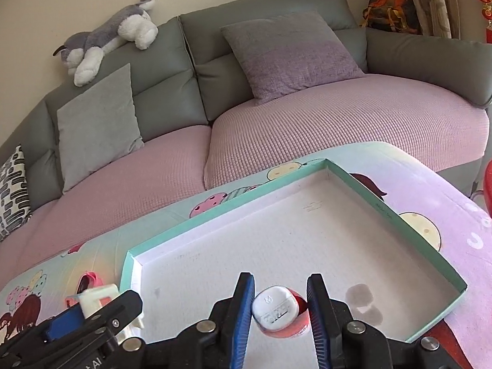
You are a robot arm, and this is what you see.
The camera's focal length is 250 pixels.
Operator: With the gripper camera view in mind, would the white cap at column 274, row 308 be narrower than 1 centimeter?
a. No
b. Yes
Robot: a. No
Operator: To reach the white cap at column 274, row 308, which is stationary, would the tray at column 309, row 220 move closer to the camera or farther from the camera?
a. closer
b. farther
Robot: a. closer
Operator: can you tell me if the tray at column 309, row 220 is down or up from the white cap at column 274, row 308 in the picture?
a. up
b. down
Robot: a. up
